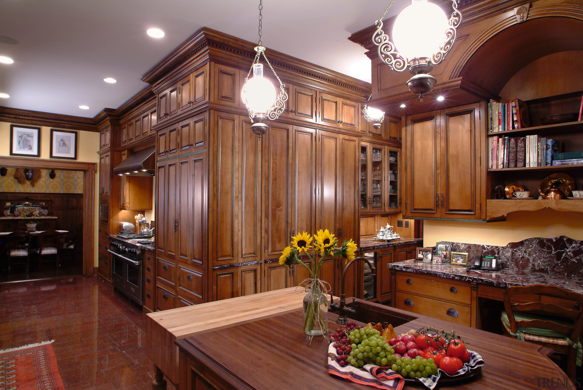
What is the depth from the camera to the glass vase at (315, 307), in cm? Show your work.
Edges: (315, 279), (315, 335)
True span across the line of sight ≈ 26.5 cm
Span in pixels = 335 - 279 = 56 px
Focal length ≈ 340 px
Depth = focal length * true span / span in pixels = 340 * 26.5 / 56 = 160.9 cm
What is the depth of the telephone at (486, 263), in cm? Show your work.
Edges: (473, 265), (502, 267)
True span across the line of sight ≈ 26.9 cm
Span in pixels = sqrt((502 - 473)^2 + (267 - 265)^2) = 29 px
Depth = focal length * true span / span in pixels = 340 * 26.9 / 29 = 315.4 cm
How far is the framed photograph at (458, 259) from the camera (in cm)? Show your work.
Edges: (450, 259), (468, 259)
True span across the line of sight ≈ 17.2 cm
Span in pixels = 468 - 450 = 18 px
Depth = focal length * true span / span in pixels = 340 * 17.2 / 18 = 324.9 cm
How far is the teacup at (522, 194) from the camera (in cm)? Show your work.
Edges: (512, 194), (529, 194)
True span across the line of sight ≈ 15.0 cm
Span in pixels = 529 - 512 = 17 px
Depth = focal length * true span / span in pixels = 340 * 15.0 / 17 = 300.0 cm
